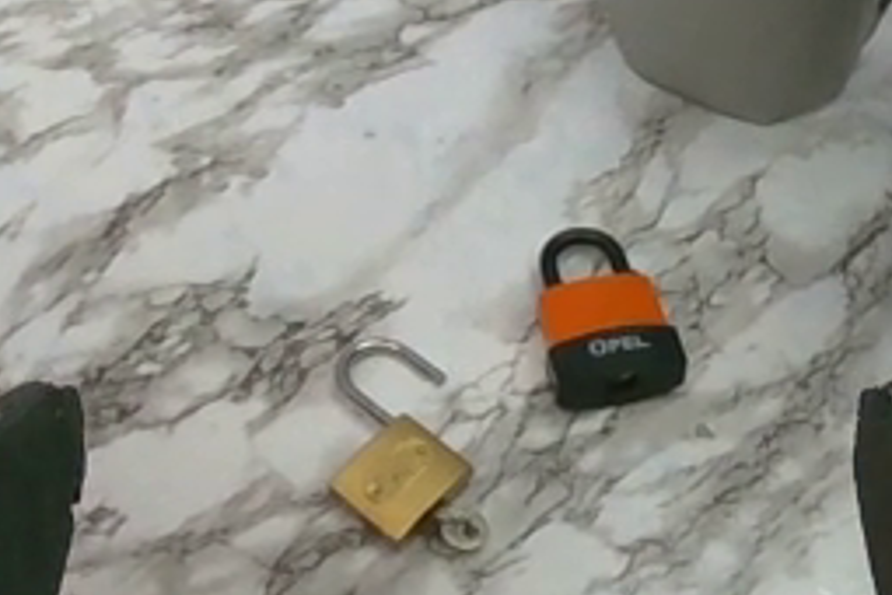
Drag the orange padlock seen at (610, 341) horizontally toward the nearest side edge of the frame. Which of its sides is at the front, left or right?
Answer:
right
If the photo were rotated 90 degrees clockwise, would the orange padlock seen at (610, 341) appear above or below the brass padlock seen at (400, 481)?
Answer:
below
